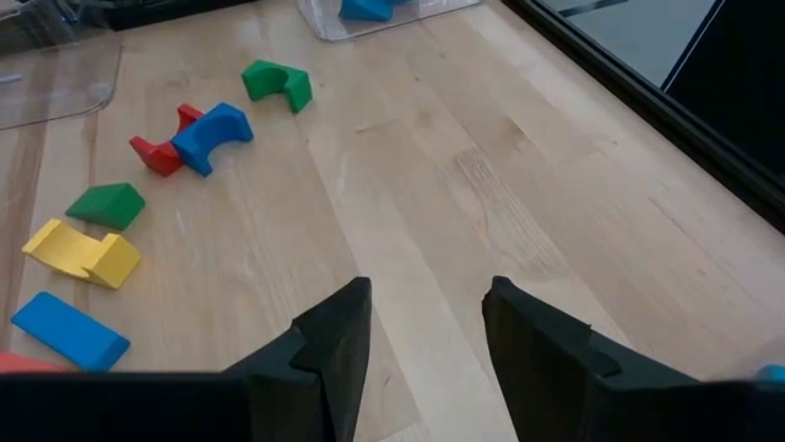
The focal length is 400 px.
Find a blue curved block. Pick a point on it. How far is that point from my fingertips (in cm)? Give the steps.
Where the fingertips would meet: at (434, 290), depth ≈ 10.9 cm
Blue curved block: at (222, 128), depth ≈ 35.9 cm
Forward = object depth - fingertip depth = 35.9 - 10.9 = 25.0 cm
Right of the fingertips ≈ -16.7 cm
Down from the fingertips ≈ -10.4 cm
Straight-line distance = √(forward² + right² + down²) = √(25.0² + (-16.7)² + (-10.4)²) = 31.8 cm
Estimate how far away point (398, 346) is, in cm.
25.4
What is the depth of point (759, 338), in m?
0.248
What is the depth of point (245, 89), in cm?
42.1
